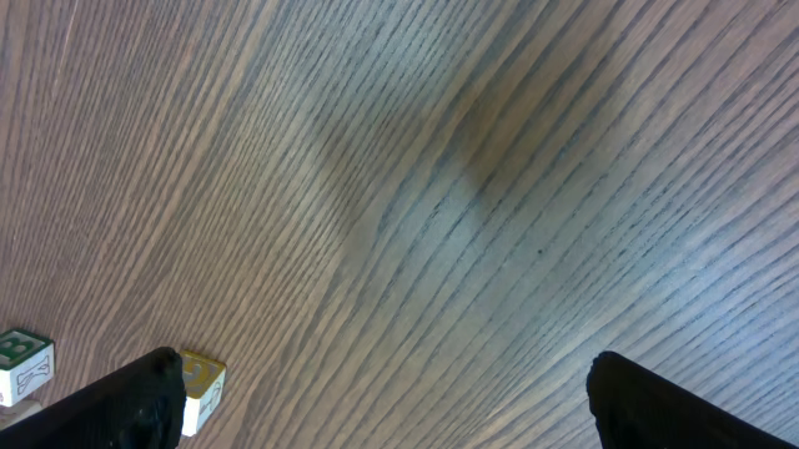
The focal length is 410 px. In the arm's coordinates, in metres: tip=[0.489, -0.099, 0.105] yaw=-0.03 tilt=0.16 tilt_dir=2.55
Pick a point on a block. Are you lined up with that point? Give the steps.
Block: pixel (26, 348)
Where the gripper would land: (426, 219)
Error right in the picture ≈ -0.253 m
Error up in the picture ≈ -0.100 m
Picture right, in the arm's axes = (cos(yaw), sin(yaw)) = (cos(-0.03), sin(-0.03)) = (1.000, -0.030)
Picture up, in the arm's axes = (-sin(yaw), cos(yaw)) = (0.030, 1.000)
Move = error right * picture right + error up * picture up = -0.253 * (1.000, -0.030) + (-0.100) * (0.030, 1.000) = (-0.256, -0.092) m
New position = tip + move = (0.489, -0.099) + (-0.256, -0.092) = (0.233, -0.191) m
Length of the move = sqrt((-0.256)^2 + (-0.092)^2) = 0.272 m
Lined up (within 0.02 m)? 0.272 >= 0.02, so no
